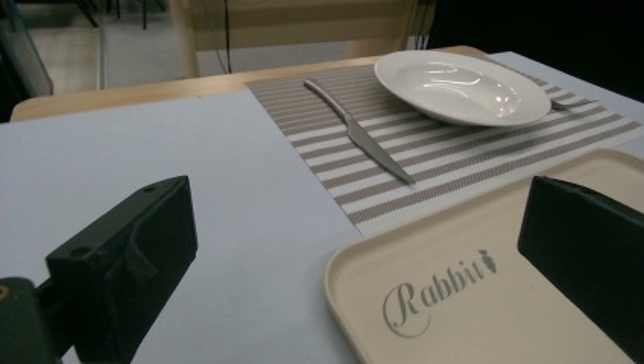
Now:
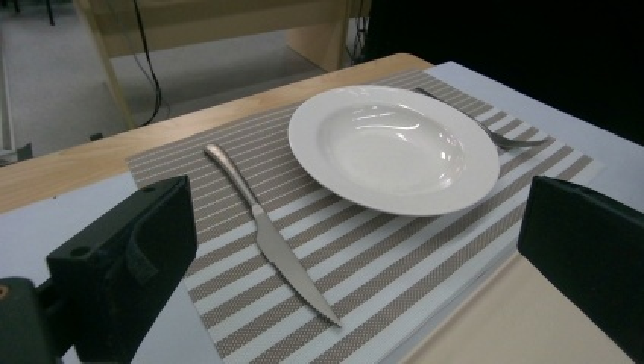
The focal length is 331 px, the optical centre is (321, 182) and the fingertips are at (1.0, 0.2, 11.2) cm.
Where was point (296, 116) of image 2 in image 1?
[380, 61]
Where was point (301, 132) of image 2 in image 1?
[385, 70]
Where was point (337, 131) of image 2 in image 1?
[411, 79]
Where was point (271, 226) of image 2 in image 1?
[360, 128]
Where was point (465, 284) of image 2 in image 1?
[515, 180]
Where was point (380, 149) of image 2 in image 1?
[445, 95]
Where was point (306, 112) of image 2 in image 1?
[387, 61]
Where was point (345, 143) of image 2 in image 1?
[416, 90]
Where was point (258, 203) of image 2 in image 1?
[349, 114]
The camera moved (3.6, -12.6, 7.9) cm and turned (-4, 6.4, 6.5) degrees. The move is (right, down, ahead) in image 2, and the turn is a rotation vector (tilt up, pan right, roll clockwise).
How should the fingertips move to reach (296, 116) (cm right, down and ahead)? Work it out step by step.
Same point in image 1: (380, 61)
Lens distortion: small
With the camera's turn undone = (380, 61) rotated by (4, -6.4, -6.5) degrees = (328, 32)
Shift in y = 32 - 116 = -84 px
Pixels from centre = 32 - 182 = -150 px
Depth = (focal length * move down - pixels from centre * move ahead) / shift = (331 * (-12.6) - (-150) * 7.9) / (-84) = (-4170.6 - (-1185)) / (-84) = -2985.6 / (-84) = 35.5 cm
Right of the camera = (x - centre x) * depth / focal length = (296 - 321) * 35.5 / 331 = -2.7 cm
Down from the camera = (y - centre y) * depth / focal length = (116 - 182) * 35.5 / 331 = -7.1 cm
Offset = (right, down, depth) - fingertips = (-2.7, -7.1, 35.5) - (1.0, 0.2, 11.2) = (-3.7, -7.3, 24.3) cm
Would closing now pinch that exact spot? no
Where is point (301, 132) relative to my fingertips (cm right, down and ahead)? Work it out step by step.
Same point in image 1: (385, 70)
Lens distortion: small
With the camera's turn undone = (385, 70) rotated by (4, -6.4, -6.5) degrees = (334, 41)
Shift in y = 41 - 132 = -91 px
Pixels from centre = 41 - 182 = -141 px
Depth = (focal length * move down - pixels from centre * move ahead) / shift = (331 * (-12.6) - (-141) * 7.9) / (-91) = (-4170.6 - (-1113.9)) / (-91) = -3056.7 / (-91) = 33.6 cm
Right of the camera = (x - centre x) * depth / focal length = (301 - 321) * 33.6 / 331 = -2.0 cm
Down from the camera = (y - centre y) * depth / focal length = (132 - 182) * 33.6 / 331 = -5.1 cm
Offset = (right, down, depth) - fingertips = (-2.0, -5.1, 33.6) - (1.0, 0.2, 11.2) = (-3.0, -5.3, 22.4) cm
Would closing now pinch that exact spot? no
